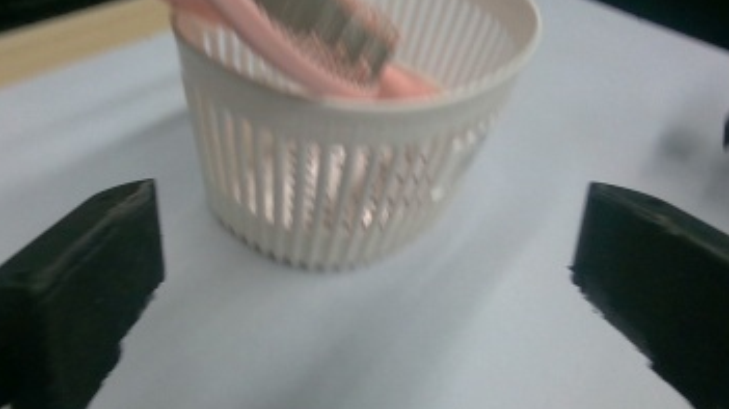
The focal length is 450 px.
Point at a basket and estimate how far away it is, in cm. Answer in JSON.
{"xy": [354, 179], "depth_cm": 16.2}
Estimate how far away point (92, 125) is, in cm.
25.9
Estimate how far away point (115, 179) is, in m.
0.233
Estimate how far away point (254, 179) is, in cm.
17.3
